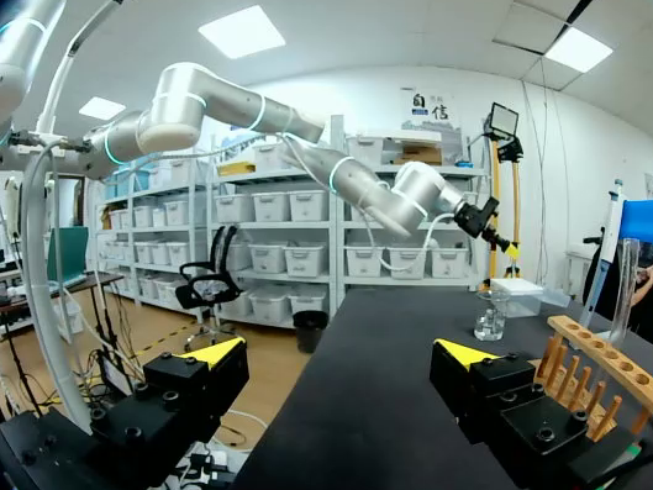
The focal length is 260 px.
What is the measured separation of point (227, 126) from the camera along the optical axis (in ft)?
8.788

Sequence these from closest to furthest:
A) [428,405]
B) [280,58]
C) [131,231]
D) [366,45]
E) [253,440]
[428,405] → [253,440] → [366,45] → [280,58] → [131,231]

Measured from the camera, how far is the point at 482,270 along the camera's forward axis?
1.968m

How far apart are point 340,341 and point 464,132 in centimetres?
246.2

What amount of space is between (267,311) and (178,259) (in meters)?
1.121

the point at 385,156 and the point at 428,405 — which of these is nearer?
the point at 428,405

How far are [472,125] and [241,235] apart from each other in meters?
2.578

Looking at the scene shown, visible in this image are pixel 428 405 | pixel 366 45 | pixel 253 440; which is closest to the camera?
pixel 428 405

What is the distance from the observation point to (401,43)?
71.44 inches

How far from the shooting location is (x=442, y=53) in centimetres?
184.1

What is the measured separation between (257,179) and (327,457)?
2265mm

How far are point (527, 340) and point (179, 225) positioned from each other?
2.726 meters

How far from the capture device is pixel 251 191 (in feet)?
8.438

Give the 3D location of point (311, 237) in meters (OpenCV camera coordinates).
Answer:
(-0.136, -0.069, 2.391)

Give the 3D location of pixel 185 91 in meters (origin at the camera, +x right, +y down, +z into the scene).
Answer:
(-0.281, -0.301, 0.394)

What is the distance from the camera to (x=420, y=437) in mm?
198

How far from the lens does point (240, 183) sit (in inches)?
94.43

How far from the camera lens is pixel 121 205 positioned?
2856mm

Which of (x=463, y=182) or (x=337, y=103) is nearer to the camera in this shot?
(x=463, y=182)

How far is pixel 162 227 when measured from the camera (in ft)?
7.842

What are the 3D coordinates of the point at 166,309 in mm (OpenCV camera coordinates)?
(-1935, 750, 2633)

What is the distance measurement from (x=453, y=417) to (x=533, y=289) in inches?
16.45
